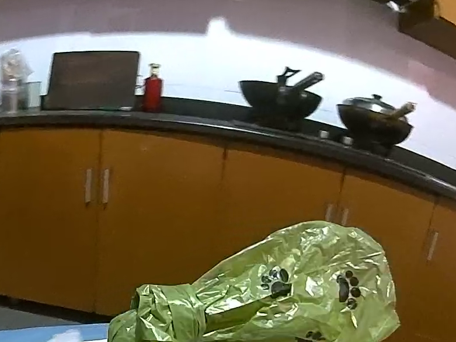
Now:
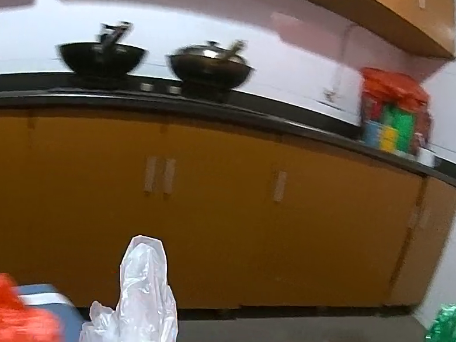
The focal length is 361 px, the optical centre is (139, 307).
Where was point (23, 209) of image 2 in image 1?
[206, 234]
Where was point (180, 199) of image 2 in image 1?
hidden
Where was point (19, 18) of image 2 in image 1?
[192, 45]
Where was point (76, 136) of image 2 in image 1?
[265, 174]
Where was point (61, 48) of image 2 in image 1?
[243, 83]
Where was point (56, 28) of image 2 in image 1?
[230, 61]
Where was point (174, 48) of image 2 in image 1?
[343, 98]
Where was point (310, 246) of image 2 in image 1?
[449, 306]
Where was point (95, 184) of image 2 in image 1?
[277, 222]
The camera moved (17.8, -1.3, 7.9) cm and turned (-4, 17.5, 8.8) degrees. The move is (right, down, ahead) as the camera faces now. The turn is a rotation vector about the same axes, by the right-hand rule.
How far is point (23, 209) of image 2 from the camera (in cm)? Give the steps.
Match in image 1: (206, 234)
Lens distortion: too large to triangulate
Depth ≈ 101.5 cm
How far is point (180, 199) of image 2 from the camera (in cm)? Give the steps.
Match in image 1: hidden, so can't triangulate
Depth ≈ 106.9 cm
